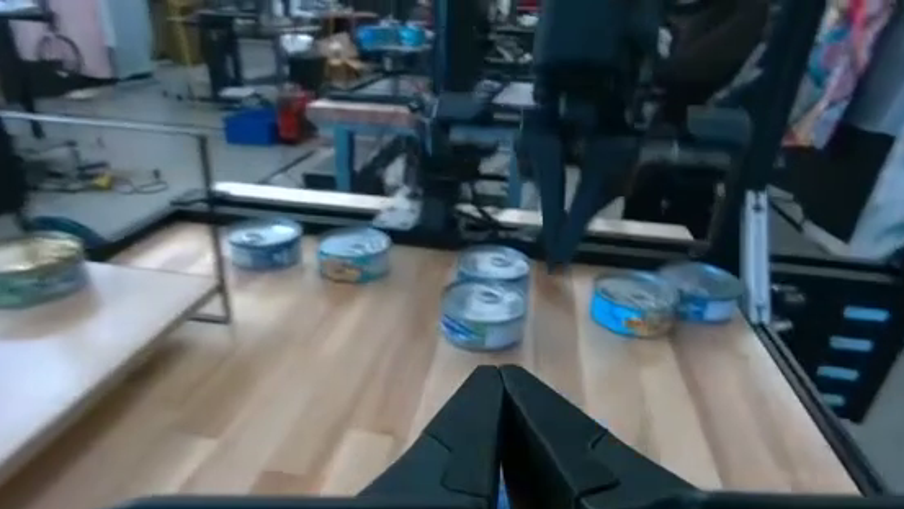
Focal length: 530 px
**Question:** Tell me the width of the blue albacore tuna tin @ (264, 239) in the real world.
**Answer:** Somewhere near 77 millimeters.

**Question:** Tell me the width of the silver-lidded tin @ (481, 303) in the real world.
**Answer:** Somewhere near 76 millimeters.

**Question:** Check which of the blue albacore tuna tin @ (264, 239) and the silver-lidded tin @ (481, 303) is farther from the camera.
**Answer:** The blue albacore tuna tin is further away.

